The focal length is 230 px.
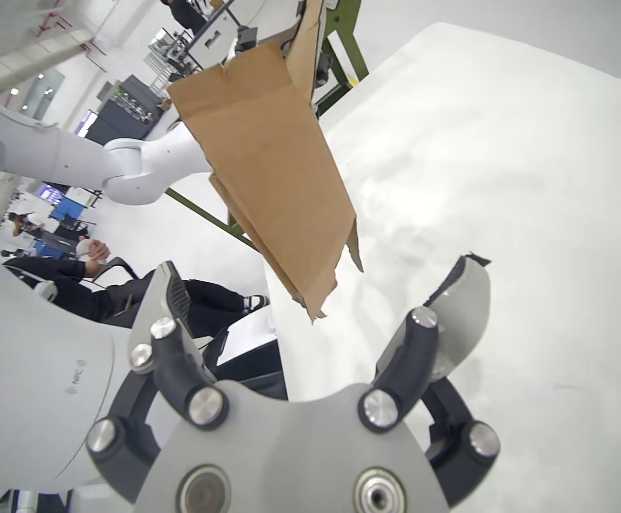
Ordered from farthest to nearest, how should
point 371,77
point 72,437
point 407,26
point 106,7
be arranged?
point 106,7, point 407,26, point 371,77, point 72,437

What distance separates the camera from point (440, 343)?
0.244ft

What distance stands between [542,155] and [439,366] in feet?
1.135

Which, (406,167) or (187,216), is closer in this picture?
(406,167)

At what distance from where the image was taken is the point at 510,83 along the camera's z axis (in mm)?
323

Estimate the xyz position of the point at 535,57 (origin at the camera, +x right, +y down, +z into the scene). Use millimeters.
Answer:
(357, -287, 313)

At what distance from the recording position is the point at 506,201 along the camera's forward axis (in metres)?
0.269

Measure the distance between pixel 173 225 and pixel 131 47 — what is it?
465.4 cm

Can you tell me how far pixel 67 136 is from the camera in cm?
33.5

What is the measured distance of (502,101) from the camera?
32.0 cm

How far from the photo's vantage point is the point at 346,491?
0.043m

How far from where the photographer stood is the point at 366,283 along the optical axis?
342mm

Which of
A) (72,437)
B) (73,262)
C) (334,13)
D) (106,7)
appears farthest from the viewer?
(106,7)

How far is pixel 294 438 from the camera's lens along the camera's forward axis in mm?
51

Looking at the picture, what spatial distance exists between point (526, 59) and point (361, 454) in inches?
21.57

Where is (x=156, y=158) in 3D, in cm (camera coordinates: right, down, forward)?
(-25.9, -15.2, 40.1)

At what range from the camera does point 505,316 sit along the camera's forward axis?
0.229m

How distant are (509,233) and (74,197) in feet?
16.164

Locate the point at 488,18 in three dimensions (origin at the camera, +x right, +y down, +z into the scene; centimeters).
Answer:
(114.0, -138.9, 126.0)

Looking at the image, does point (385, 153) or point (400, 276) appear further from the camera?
point (385, 153)

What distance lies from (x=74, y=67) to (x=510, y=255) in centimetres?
667.5

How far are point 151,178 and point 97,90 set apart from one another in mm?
6019

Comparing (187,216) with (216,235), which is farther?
(187,216)
